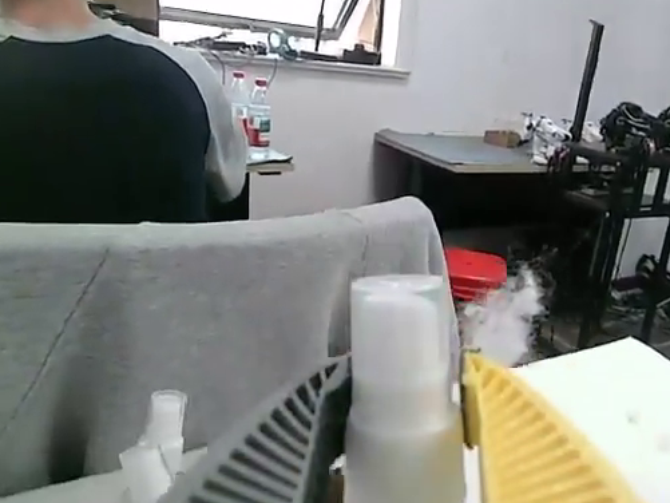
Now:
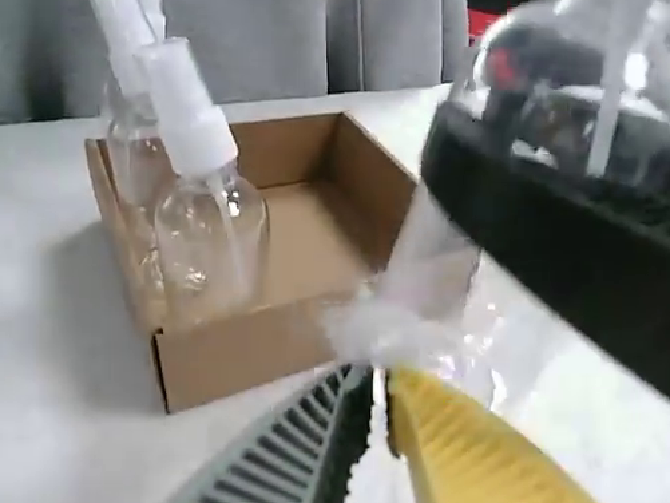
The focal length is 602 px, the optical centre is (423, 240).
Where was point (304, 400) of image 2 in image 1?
on the gripper
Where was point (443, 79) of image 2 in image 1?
hidden
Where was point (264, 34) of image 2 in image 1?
[271, 374]
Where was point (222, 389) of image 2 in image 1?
out of view
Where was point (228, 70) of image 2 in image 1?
[237, 408]
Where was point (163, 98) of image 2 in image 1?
out of view
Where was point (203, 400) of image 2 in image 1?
out of view
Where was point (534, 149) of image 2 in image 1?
out of view
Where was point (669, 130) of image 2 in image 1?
out of view
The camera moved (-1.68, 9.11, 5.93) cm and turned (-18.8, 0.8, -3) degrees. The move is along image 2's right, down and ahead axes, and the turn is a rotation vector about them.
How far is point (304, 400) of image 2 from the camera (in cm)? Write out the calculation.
In image 1: it moves with the camera, so can't triangulate
Estimated depth ~ 10.8 cm
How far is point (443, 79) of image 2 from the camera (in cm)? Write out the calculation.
In image 1: hidden, so can't triangulate
Estimated depth ~ 58.6 cm
